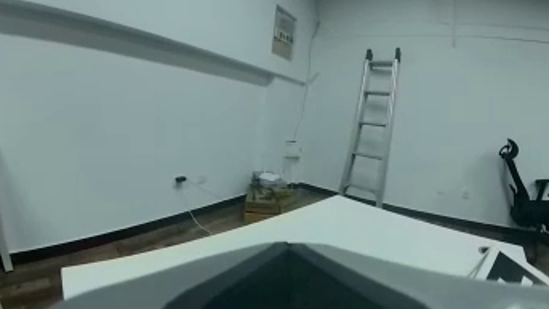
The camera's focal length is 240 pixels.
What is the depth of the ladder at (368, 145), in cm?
272.4
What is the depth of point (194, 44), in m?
1.713
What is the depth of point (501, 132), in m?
1.945
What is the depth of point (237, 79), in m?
2.247
